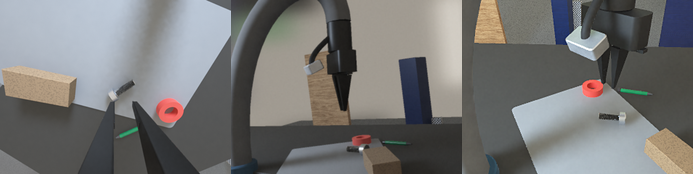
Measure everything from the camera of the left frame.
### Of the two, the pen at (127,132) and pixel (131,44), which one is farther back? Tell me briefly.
The pen at (127,132) is deeper.

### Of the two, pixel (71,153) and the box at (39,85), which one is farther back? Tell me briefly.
Pixel (71,153) is deeper.

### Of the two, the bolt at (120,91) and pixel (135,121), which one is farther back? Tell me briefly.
Pixel (135,121) is deeper.

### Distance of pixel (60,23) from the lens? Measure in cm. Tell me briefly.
The camera is 19.7 centimeters from pixel (60,23).

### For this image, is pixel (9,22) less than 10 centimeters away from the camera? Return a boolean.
False

